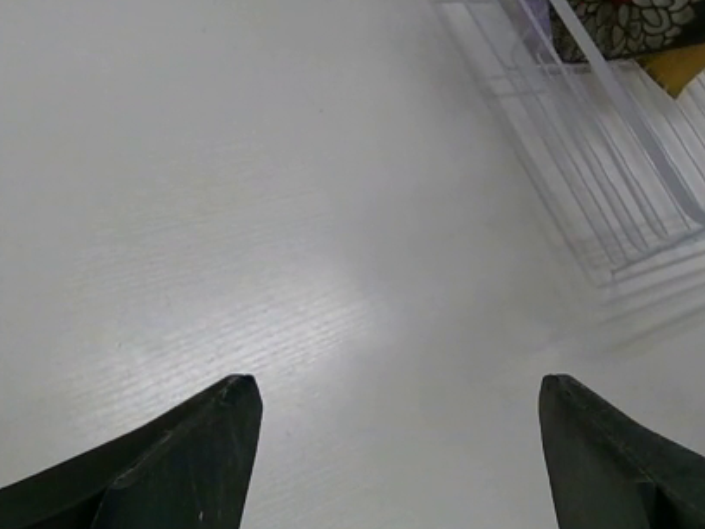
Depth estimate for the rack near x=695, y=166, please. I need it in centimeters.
63.7 cm
